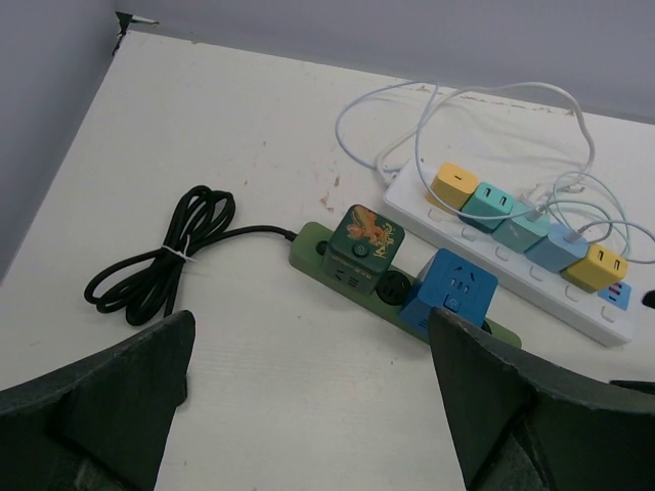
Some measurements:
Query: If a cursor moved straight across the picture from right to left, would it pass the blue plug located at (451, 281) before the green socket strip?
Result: yes
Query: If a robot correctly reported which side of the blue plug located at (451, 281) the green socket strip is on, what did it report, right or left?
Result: left
